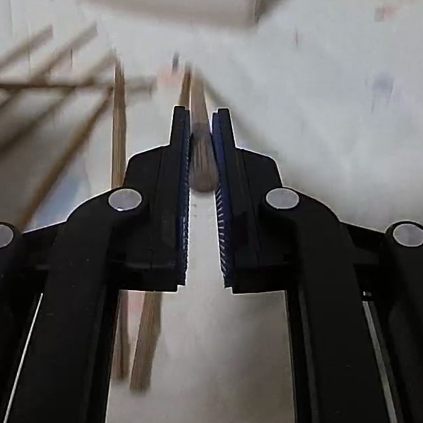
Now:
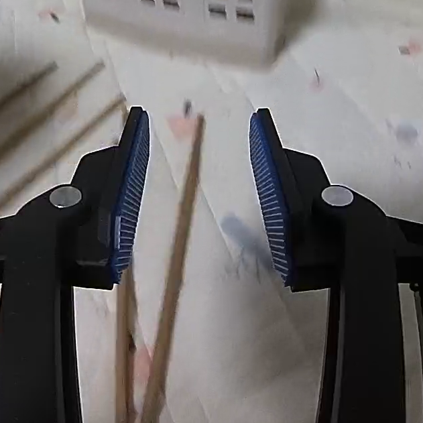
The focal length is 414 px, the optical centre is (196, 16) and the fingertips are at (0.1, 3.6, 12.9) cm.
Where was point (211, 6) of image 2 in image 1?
out of view
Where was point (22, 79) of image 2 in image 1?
[19, 44]
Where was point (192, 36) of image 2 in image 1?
[179, 2]
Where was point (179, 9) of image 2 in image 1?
out of view
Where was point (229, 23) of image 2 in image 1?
out of view
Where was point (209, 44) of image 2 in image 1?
[195, 8]
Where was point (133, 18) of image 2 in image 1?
out of view
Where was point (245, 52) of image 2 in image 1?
[228, 13]
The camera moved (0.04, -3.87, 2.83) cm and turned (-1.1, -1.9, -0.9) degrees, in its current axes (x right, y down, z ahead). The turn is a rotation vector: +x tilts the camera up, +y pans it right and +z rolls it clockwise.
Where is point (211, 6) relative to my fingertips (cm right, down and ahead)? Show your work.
Match in image 1: out of view, so can't triangulate
Depth ≈ 32.4 cm
Right of the camera = (x - centre x) * depth / focal length = (211 - 196) * 32.4 / 414 = 1.2 cm
Down from the camera = (y - centre y) * depth / focal length = (6 - 16) * 32.4 / 414 = -0.8 cm
From the fingertips = (right, down, depth) - fingertips = (1.2, -0.8, 32.4) - (0.1, 3.6, 12.9) = (1.1, -4.4, 19.5) cm
Between the fingers? no
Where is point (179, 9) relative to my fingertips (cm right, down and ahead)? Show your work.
Match in image 1: out of view, so can't triangulate
Depth ≈ 33.7 cm
Right of the camera = (x - centre x) * depth / focal length = (179 - 196) * 33.7 / 414 = -1.4 cm
Down from the camera = (y - centre y) * depth / focal length = (9 - 16) * 33.7 / 414 = -0.6 cm
From the fingertips = (right, down, depth) - fingertips = (-1.4, -0.6, 33.7) - (0.1, 3.6, 12.9) = (-1.5, -4.2, 20.8) cm
Between the fingers? no
